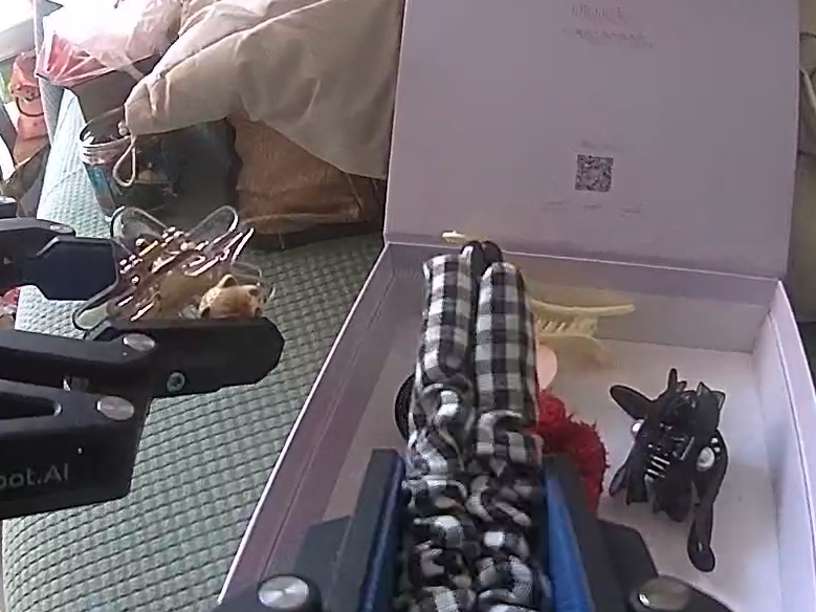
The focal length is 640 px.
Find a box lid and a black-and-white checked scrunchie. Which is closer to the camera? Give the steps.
Box lid: at (599, 37), depth ≈ 32.8 cm
Black-and-white checked scrunchie: at (473, 435), depth ≈ 11.6 cm
Comparison: 11.6 < 32.8
Closer to the camera: black-and-white checked scrunchie
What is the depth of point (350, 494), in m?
0.295
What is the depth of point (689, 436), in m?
0.275
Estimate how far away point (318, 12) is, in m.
0.345
